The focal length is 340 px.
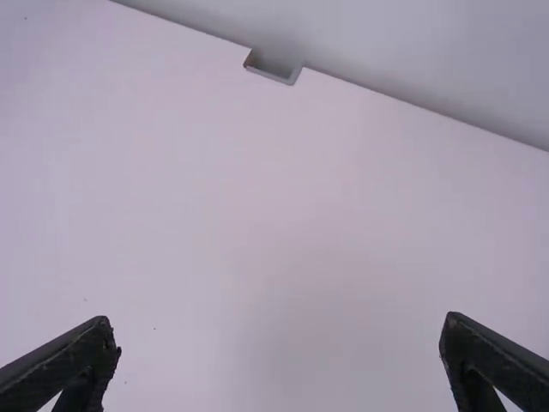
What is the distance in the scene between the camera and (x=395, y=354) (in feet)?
0.948

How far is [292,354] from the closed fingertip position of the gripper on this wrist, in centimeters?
21.4

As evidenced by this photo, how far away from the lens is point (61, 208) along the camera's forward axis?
330 mm

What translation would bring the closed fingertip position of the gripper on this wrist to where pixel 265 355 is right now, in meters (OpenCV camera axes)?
(-0.009, 0.090, 0.193)

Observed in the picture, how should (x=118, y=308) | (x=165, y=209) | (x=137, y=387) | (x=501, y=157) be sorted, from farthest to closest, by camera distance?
(x=501, y=157) > (x=165, y=209) > (x=118, y=308) > (x=137, y=387)

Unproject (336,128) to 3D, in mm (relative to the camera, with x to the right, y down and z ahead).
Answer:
(66, -88, 363)

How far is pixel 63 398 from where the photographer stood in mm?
81

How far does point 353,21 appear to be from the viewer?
0.342 m

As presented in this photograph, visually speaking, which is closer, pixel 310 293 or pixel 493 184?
pixel 310 293

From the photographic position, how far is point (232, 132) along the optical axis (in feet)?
1.181

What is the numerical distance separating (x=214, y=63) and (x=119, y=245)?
0.230 m

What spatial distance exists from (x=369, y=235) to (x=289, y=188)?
90mm

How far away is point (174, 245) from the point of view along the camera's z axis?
12.55 inches

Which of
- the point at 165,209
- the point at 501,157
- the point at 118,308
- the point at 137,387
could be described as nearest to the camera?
the point at 137,387

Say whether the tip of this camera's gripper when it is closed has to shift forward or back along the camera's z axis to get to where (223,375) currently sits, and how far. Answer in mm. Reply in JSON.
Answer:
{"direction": "forward", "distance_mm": 188}

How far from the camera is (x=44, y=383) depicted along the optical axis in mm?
68

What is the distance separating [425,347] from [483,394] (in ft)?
0.781

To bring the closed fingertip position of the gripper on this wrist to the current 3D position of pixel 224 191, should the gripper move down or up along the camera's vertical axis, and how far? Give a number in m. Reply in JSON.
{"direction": "up", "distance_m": 0.053}

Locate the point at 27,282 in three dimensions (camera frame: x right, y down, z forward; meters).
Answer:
(-0.228, 0.067, 0.307)

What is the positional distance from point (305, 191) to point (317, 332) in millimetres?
133

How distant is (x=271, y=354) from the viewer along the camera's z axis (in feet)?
0.947

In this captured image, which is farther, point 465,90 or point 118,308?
point 465,90

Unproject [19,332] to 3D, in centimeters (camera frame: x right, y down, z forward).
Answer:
(-22.5, 10.8, 29.3)

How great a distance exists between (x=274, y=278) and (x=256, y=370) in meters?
0.079

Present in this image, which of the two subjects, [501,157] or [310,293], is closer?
[310,293]

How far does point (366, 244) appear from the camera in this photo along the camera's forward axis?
1.053 ft

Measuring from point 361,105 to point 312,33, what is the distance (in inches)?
3.82
